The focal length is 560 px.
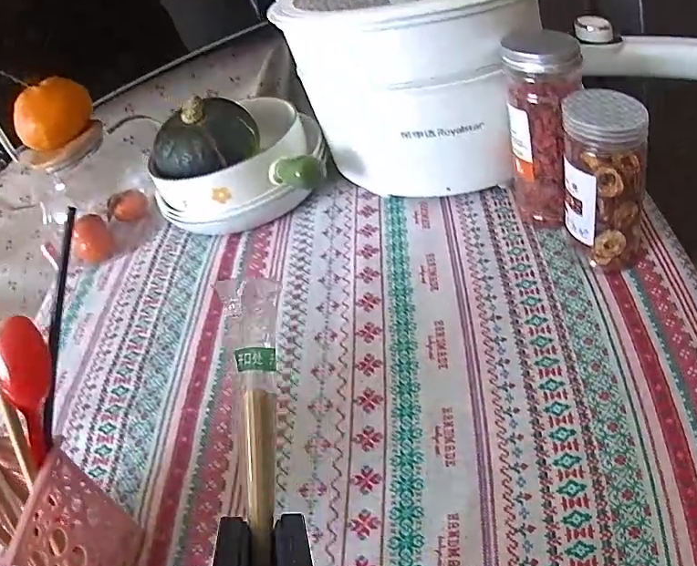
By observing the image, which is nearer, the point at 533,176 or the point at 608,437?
the point at 608,437

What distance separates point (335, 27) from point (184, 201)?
20.4 centimetres

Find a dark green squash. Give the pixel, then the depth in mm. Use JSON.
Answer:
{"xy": [207, 137], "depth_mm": 473}

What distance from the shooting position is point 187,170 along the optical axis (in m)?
0.478

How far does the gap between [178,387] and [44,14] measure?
0.452 metres

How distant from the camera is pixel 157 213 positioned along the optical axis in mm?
590

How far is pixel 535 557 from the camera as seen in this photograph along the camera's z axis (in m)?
0.247

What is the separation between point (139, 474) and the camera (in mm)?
339

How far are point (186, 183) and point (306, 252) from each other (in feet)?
0.390

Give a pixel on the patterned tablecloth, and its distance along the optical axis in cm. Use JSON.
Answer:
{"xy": [535, 442], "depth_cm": 29.7}

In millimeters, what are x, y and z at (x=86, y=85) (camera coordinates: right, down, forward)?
(-290, -243, 576)

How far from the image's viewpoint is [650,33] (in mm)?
488

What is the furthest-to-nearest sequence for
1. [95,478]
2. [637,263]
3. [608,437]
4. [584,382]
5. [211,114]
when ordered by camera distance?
1. [211,114]
2. [637,263]
3. [95,478]
4. [584,382]
5. [608,437]

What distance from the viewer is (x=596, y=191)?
34.2 centimetres

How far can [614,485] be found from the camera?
0.265 metres

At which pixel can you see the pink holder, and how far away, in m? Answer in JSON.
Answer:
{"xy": [52, 533], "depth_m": 0.230}

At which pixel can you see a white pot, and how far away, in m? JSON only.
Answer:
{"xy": [408, 105], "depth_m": 0.410}

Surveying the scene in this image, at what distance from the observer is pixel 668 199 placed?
66.4cm

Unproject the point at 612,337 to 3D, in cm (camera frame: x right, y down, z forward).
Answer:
(17.3, 2.8, 33.9)

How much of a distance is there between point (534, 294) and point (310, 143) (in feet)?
0.806

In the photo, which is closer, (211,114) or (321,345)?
(321,345)
